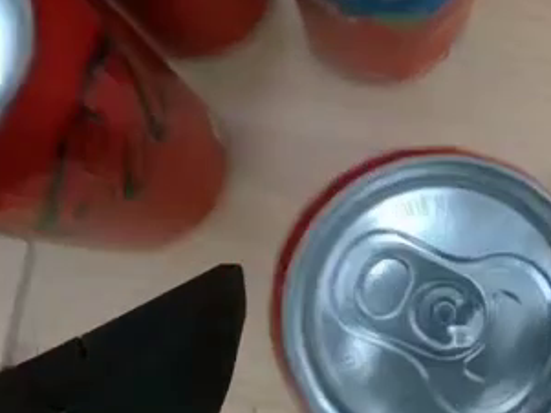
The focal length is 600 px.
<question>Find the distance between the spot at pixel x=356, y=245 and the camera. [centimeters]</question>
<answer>10 cm</answer>
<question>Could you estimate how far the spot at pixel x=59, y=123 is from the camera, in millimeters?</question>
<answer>125 mm</answer>
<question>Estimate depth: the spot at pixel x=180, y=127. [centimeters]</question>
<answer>18 cm</answer>
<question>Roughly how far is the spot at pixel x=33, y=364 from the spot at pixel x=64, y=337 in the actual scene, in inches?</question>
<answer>7 in</answer>
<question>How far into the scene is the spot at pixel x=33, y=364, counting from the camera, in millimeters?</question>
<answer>76 mm</answer>
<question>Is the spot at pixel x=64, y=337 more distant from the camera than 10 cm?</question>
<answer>yep</answer>
